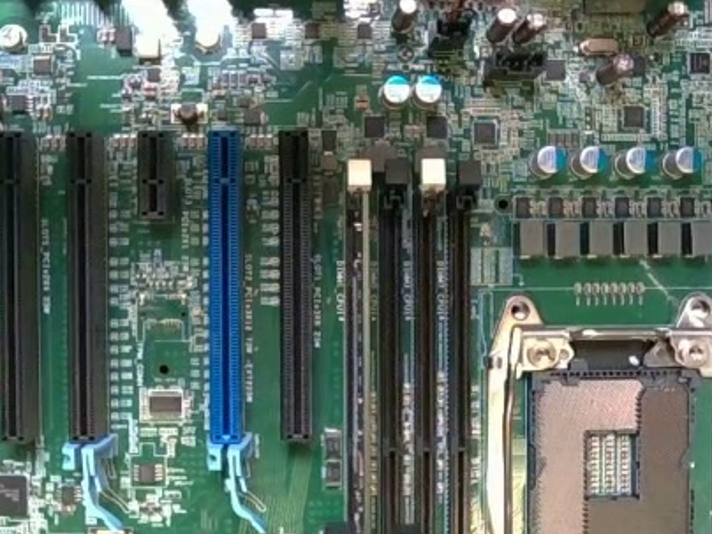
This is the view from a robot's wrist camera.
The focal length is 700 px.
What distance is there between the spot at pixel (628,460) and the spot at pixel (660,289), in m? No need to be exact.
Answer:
Approx. 0.05 m.
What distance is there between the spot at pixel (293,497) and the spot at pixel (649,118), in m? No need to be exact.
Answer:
Approx. 0.16 m.
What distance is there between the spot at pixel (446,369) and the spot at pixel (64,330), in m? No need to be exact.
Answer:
Approx. 0.12 m.
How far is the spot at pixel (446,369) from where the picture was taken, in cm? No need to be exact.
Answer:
Approx. 21 cm.
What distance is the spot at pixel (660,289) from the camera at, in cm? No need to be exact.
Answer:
Approx. 22 cm.
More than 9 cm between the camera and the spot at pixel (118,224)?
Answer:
Yes.
